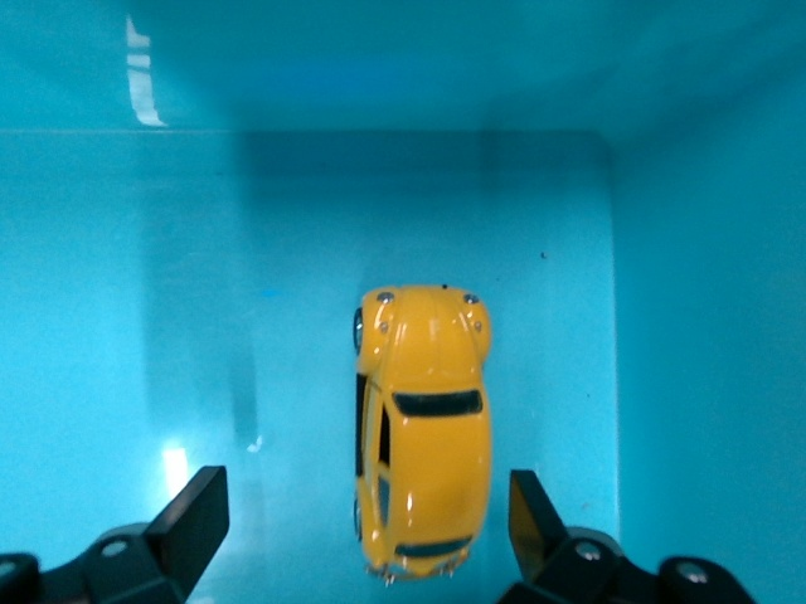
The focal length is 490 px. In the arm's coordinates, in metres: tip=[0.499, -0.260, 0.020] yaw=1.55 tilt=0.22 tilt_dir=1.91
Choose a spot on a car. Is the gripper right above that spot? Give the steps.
Car: at (422, 433)
Spot straight below the gripper: (369, 467)
Offset right in the picture ≈ 0.017 m
Offset up in the picture ≈ 0.015 m
Picture right, in the arm's axes = (cos(yaw), sin(yaw)) = (cos(1.55), sin(1.55)) = (0.021, 1.000)
Picture up, in the arm's axes = (-sin(yaw), cos(yaw)) = (-1.000, 0.021)
Move = offset right × picture right + offset up × picture up = 0.017 × (0.021, 1.000) + 0.015 × (-1.000, 0.021) = (-0.015, 0.017) m
New position = tip + move = (0.499, -0.260) + (-0.015, 0.017) = (0.484, -0.243) m
Distance to move = √((-0.015)² + 0.017²) = 0.023 m
Lined up (within 0.02 m)? 0.023 ≥ 0.02, so no
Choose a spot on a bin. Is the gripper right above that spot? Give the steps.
Bin: at (189, 315)
Spot straight below the gripper: (369, 467)
Offset right in the picture ≈ -0.067 m
Offset up in the picture ≈ 0.054 m
Picture right, in the arm's axes = (cos(yaw), sin(yaw)) = (cos(1.55), sin(1.55)) = (0.021, 1.000)
Picture up, in the arm's axes = (-sin(yaw), cos(yaw)) = (-1.000, 0.021)
Move = offset right × picture right + offset up × picture up = -0.067 × (0.021, 1.000) + 0.054 × (-1.000, 0.021) = (-0.055, -0.066) m
New position = tip + move = (0.499, -0.260) + (-0.055, -0.066) = (0.444, -0.326) m
Distance to move = √((-0.055)² + (-0.066)²) = 0.086 m
Lined up (within 0.02 m)? 0.086 ≥ 0.02, so no
